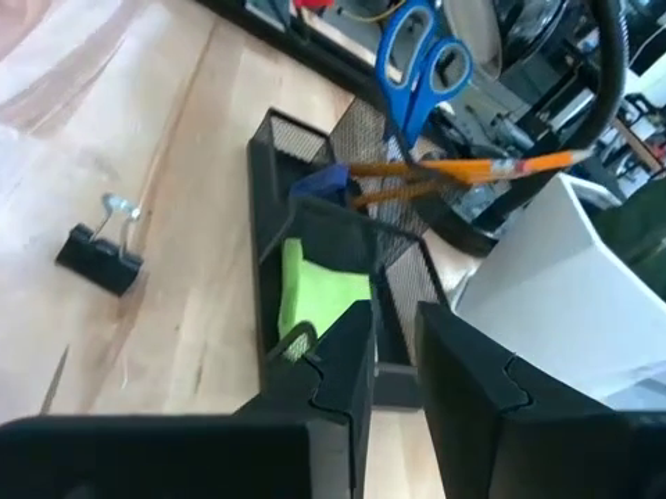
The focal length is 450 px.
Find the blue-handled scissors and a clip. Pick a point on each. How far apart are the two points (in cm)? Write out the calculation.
Blue-handled scissors: pixel (419, 92), depth ≈ 32.3 cm
Clip: pixel (99, 258), depth ≈ 20.2 cm
Gap across the image ≈ 19.8 cm
Depth gap = 32.3 - 20.2 = 12.1 cm
Total distance = sqrt(gap across the image^2 + depth gap^2) = sqrt(19.8^2 + 12.1^2) = 23.2 cm
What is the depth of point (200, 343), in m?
0.22
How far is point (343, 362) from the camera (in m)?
0.07
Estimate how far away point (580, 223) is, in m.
0.25
